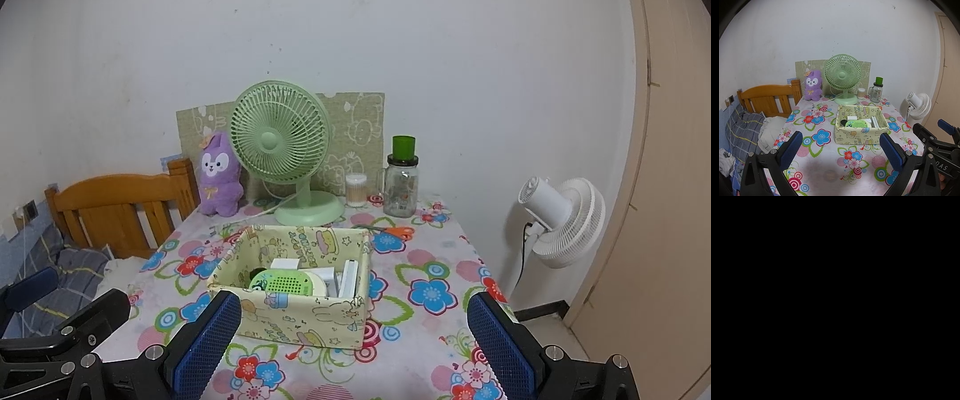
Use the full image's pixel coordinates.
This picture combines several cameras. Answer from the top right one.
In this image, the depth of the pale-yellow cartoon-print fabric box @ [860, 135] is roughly 31 cm.
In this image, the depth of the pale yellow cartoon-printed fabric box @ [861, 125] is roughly 36 cm.
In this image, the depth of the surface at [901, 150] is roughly 7 cm.
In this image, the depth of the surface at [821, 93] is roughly 66 cm.
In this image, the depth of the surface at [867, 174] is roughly 23 cm.
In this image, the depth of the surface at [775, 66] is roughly 59 cm.
